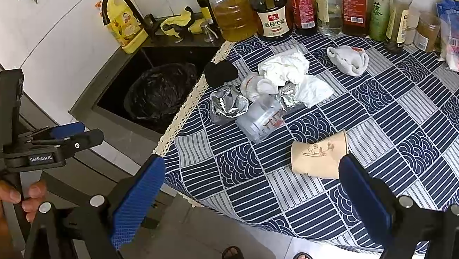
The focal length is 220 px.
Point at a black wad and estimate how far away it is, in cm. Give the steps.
Location: (220, 73)
Opposite edges: (205, 78), (234, 65)
Apparent size = √((234 − 205)² + (78 − 65)²) = 32 px
True size ≈ 7.0 cm
Distance = focal length × true size ÷ apparent size = 220 × 7.0 ÷ 32 = 48.1 cm
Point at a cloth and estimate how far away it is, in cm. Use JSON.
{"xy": [408, 117], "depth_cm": 31.7}
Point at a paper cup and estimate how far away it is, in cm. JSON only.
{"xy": [319, 155], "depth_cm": 28.1}
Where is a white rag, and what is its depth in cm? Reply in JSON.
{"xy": [347, 59], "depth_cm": 38.1}
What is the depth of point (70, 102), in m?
0.577
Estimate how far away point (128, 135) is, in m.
0.482
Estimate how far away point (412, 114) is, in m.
0.316
